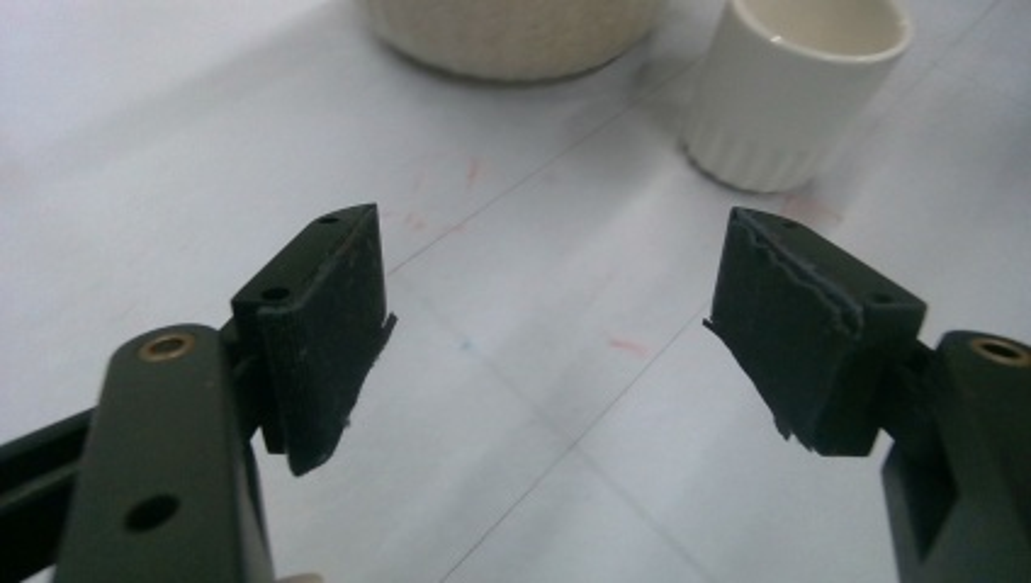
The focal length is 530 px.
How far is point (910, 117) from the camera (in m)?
0.262
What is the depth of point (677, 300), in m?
0.197
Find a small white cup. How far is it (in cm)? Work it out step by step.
Position in the image: (803, 54)
Edge pixels: (710, 51), (858, 112)
Apparent span = √((858 − 710)² + (112 − 51)²) = 160 px
Real span ≈ 5.7 cm
Distance = focal length × real span ÷ apparent span = 530 × 5.7 ÷ 160 = 18.9 cm
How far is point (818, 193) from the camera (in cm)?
23.0
